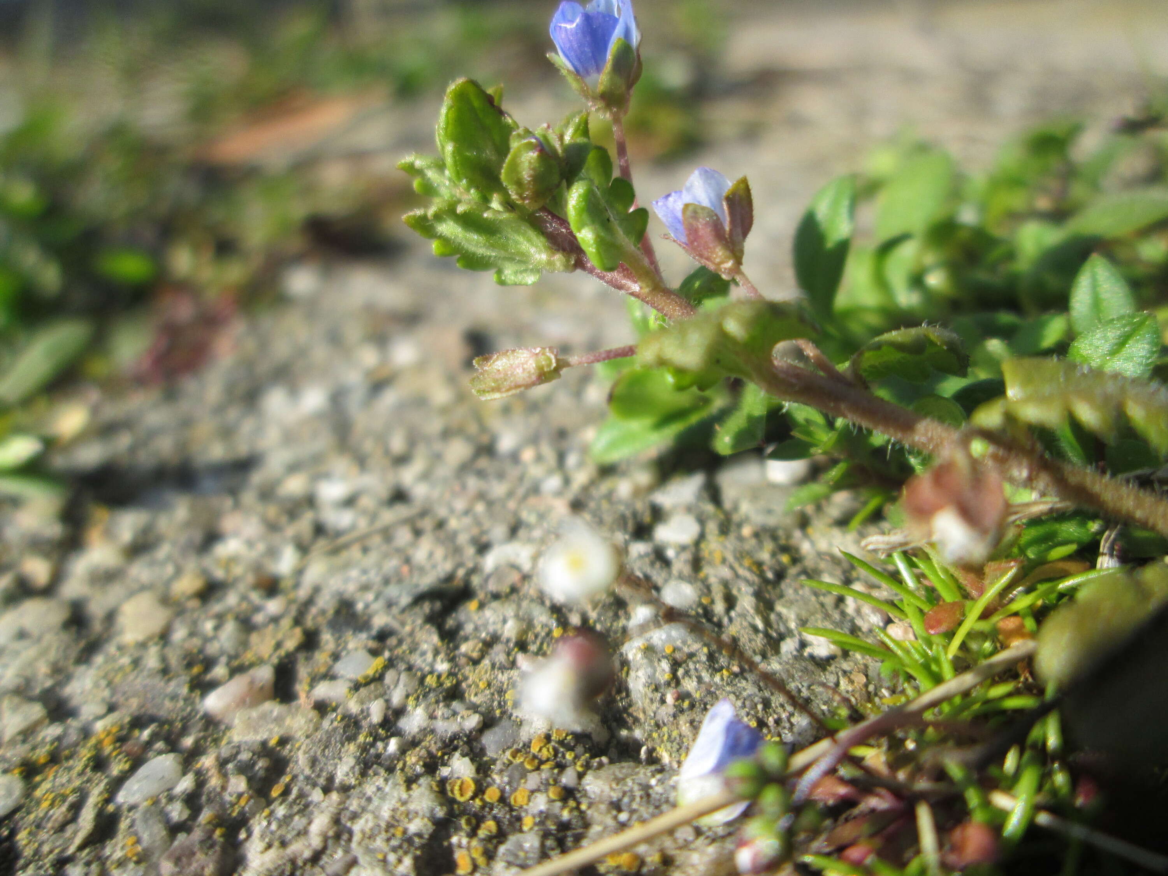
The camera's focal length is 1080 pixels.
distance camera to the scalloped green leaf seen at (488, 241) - 5.1 cm
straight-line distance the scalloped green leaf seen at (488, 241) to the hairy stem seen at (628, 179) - 0.7 cm
